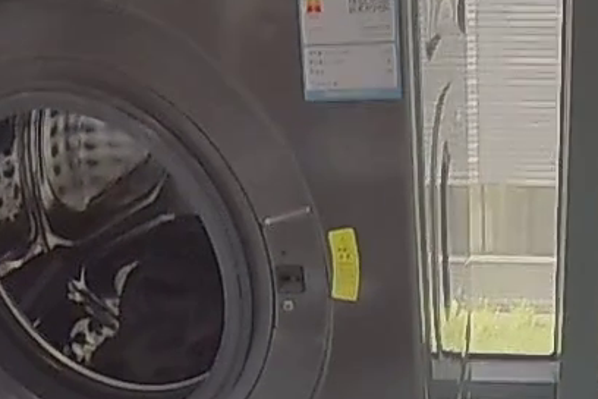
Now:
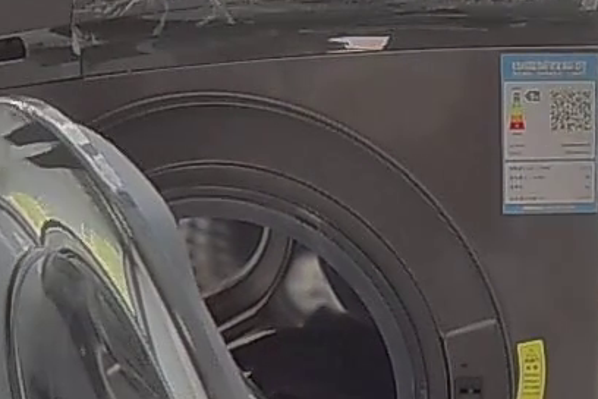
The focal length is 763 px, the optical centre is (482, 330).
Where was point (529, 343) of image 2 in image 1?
[341, 232]
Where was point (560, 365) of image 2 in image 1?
[373, 256]
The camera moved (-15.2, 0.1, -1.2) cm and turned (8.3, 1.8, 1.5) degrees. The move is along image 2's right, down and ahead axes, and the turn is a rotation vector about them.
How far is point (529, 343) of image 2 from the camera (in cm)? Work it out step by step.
Match in image 1: (341, 232)
Lens distortion: small
Corrected for the turn = (341, 232) rotated by (-8.3, -1.8, -1.5) degrees = (316, 347)
Shift in x = 316 − 529 = -213 px
Pixels from centre = 316 − 482 = -166 px
Depth = (focal length × move right − pixels from centre × move ahead) / shift = (763 × (-15.2) − (-166) × (-1.2)) / (-213) = (-11597.6 − 199.2) / (-213) = -11796.8 / (-213) = 55.4 cm
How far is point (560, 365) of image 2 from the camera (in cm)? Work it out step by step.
Match in image 1: (373, 256)
Lens distortion: small
Corrected for the turn = (373, 256) rotated by (-8.3, -1.8, -1.5) degrees = (348, 370)
Shift in x = 348 − 560 = -212 px
Pixels from centre = 348 − 482 = -134 px
Depth = (focal length × move right − pixels from centre × move ahead) / shift = (763 × (-15.2) − (-134) × (-1.2)) / (-212) = (-11597.6 − 160.8) / (-212) = -11758.4 / (-212) = 55.5 cm
